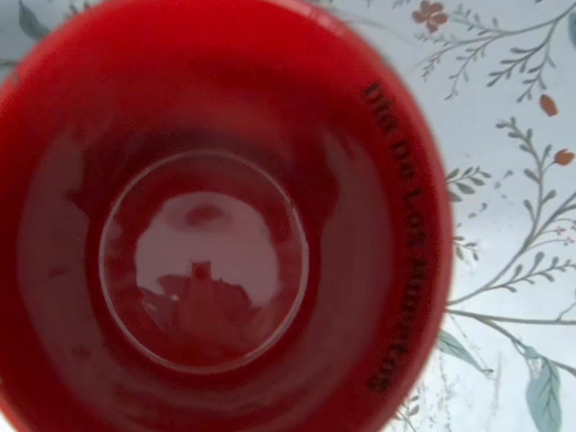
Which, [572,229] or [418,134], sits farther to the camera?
[572,229]

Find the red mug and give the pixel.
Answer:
(205,239)

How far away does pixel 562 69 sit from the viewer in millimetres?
241

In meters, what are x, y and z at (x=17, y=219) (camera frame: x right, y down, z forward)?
(-0.066, 0.001, 0.099)

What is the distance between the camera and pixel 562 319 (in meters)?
0.225

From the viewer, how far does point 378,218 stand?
11.8 cm

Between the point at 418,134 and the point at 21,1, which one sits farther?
the point at 21,1

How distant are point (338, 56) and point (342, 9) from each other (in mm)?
135

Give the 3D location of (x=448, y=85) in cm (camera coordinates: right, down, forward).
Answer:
(7.0, -5.6, 23.1)

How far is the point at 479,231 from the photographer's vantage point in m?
0.224

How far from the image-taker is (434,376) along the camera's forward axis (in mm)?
211

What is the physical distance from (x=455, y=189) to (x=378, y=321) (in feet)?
0.424

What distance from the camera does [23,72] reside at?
0.290ft

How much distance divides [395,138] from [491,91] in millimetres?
149

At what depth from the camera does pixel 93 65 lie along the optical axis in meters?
0.101

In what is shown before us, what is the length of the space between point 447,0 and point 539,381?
0.167m

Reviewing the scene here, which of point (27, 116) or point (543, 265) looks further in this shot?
point (543, 265)

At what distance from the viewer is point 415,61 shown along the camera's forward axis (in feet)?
0.752
